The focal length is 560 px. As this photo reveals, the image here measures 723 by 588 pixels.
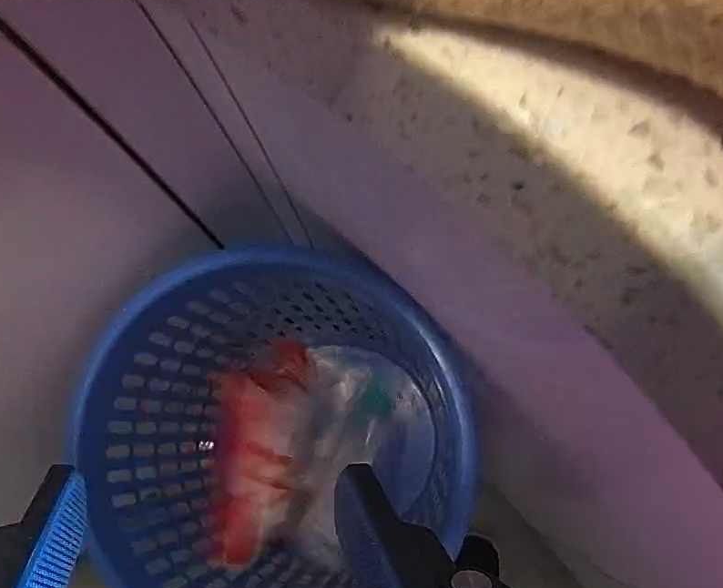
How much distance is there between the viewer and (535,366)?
20.1 cm

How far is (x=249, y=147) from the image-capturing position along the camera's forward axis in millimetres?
307

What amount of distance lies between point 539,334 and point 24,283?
0.877 ft

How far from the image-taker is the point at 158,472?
389 mm

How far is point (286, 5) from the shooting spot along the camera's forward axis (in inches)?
2.81

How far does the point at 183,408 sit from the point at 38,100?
0.274 m

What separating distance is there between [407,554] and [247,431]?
14.45 inches

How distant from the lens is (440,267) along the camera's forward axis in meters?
0.211

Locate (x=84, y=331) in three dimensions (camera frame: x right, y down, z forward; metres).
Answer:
(-0.191, 0.025, 0.355)

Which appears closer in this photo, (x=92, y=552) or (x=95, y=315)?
(x=92, y=552)

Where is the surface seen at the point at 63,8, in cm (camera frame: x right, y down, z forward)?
(-11.3, -12.1, 18.4)

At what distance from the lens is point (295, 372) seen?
0.447 m

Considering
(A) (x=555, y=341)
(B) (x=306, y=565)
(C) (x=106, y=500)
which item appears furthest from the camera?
(B) (x=306, y=565)

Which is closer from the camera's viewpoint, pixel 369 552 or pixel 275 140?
pixel 369 552

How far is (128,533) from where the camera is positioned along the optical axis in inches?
12.84

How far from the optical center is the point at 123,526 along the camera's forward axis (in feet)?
1.072

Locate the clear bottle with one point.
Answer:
[359,400]

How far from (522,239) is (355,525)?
0.062m
